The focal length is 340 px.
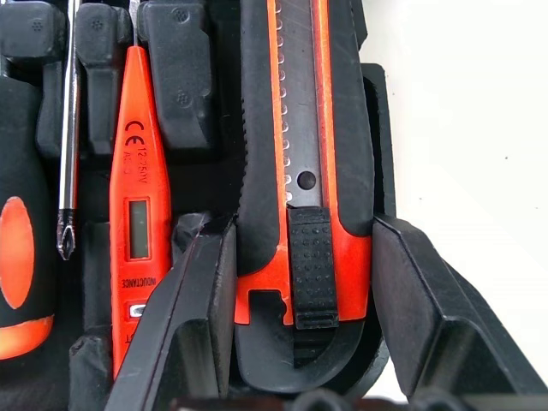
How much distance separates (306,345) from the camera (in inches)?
3.69

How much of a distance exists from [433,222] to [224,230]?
83 millimetres

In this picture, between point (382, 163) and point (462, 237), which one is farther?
point (462, 237)

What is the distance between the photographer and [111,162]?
0.110 m

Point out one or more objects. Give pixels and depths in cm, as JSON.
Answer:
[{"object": "orange tester screwdriver", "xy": [136, 214], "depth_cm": 9.9}, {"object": "orange-and-black utility knife", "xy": [303, 171], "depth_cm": 10.0}]

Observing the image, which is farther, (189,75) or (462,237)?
(462,237)

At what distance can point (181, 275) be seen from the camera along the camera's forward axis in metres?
0.071

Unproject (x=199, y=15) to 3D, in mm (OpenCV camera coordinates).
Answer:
(-23, -62, 109)

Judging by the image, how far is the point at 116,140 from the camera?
0.107 m

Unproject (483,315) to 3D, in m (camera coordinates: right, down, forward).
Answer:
(0.039, 0.020, 0.061)

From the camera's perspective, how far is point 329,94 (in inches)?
3.99

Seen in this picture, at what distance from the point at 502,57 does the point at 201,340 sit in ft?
0.532

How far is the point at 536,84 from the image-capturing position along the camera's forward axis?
0.462 ft

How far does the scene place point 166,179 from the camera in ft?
0.340

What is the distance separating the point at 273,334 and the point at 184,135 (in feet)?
0.213

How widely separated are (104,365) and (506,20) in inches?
7.89

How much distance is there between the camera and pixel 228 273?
3.19 inches
